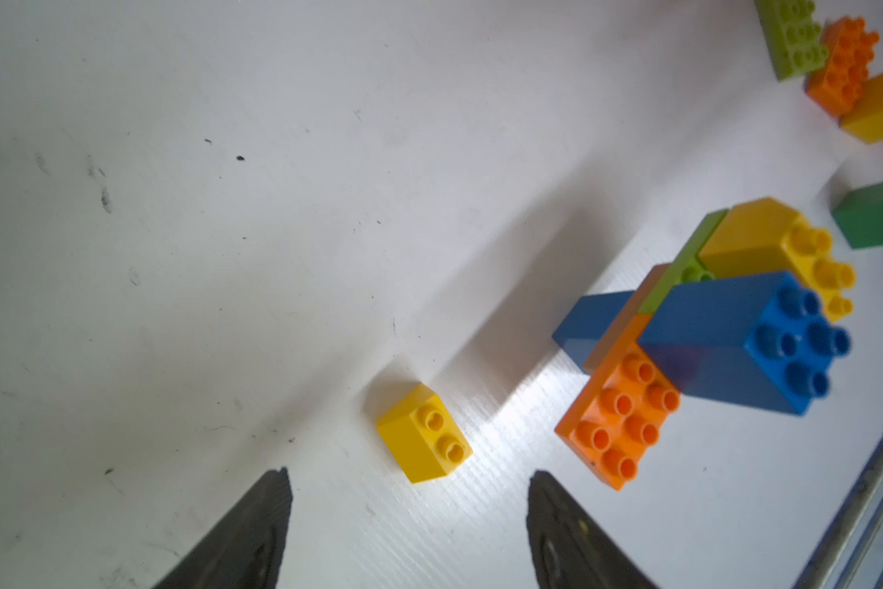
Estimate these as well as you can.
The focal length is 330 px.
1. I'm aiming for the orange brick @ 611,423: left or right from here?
Right
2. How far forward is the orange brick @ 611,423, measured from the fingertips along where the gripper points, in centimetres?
3.6 centimetres
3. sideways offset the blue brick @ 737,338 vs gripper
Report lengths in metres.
0.103 metres right
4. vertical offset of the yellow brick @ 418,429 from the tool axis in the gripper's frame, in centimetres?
2.7 centimetres down
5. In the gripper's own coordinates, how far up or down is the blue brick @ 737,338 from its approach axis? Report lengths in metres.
0.031 metres up
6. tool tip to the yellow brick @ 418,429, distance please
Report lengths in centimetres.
5.2 centimetres
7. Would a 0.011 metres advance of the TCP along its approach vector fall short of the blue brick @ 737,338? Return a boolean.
True
